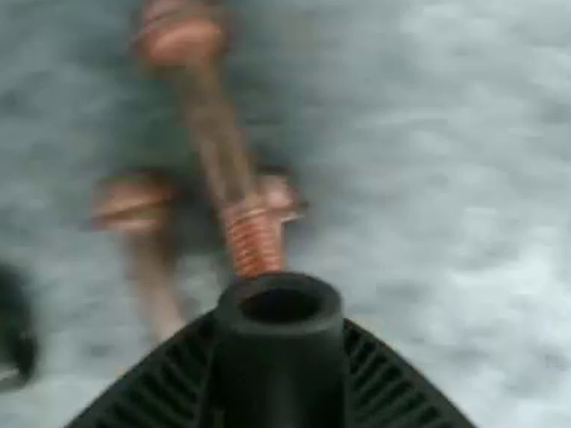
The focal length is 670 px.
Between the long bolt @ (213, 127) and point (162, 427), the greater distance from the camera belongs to the long bolt @ (213, 127).
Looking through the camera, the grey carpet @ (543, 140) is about 5.6in away.
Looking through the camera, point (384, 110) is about 5.7in away.
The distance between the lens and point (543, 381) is 5.8in.
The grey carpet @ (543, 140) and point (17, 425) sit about 5.2in from each other.
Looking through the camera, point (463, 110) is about 5.6in away.
